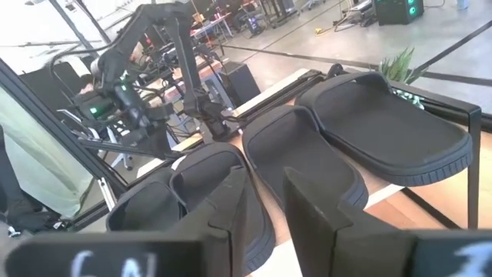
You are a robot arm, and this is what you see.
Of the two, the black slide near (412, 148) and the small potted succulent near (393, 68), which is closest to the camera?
That's the black slide.

